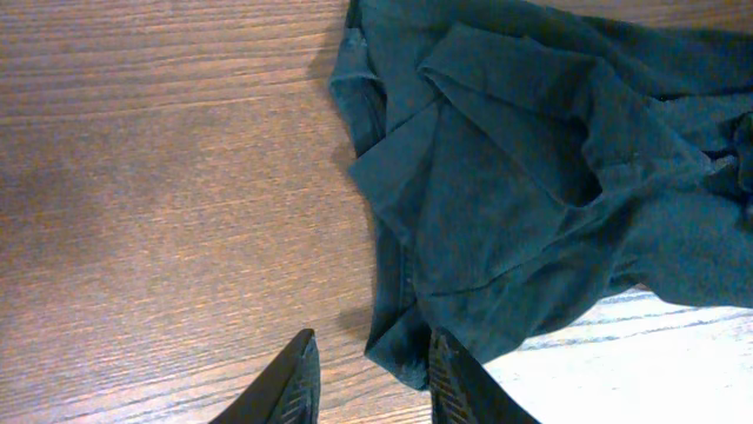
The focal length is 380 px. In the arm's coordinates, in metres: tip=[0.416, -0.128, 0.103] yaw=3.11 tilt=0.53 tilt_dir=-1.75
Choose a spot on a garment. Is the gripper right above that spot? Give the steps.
Garment: pixel (550, 125)
Going straight down, the gripper lands at: (358, 289)
Gap right in the picture ≈ 0.103 m
Gap up in the picture ≈ 0.089 m
Picture right, in the arm's axes = (cos(yaw), sin(yaw)) = (cos(3.11), sin(3.11)) = (-1.000, 0.032)
Picture up, in the arm's axes = (-sin(yaw), cos(yaw)) = (-0.032, -1.000)
Move = gap right × picture right + gap up × picture up = 0.103 × (-1.000, 0.032) + 0.089 × (-0.032, -1.000) = (-0.106, -0.086) m
New position = tip + move = (0.416, -0.128) + (-0.106, -0.086) = (0.310, -0.214) m
Length of the move = √((-0.106)² + (-0.086)²) = 0.136 m
Lined up (within 0.02 m)? 0.136 ≥ 0.02, so no
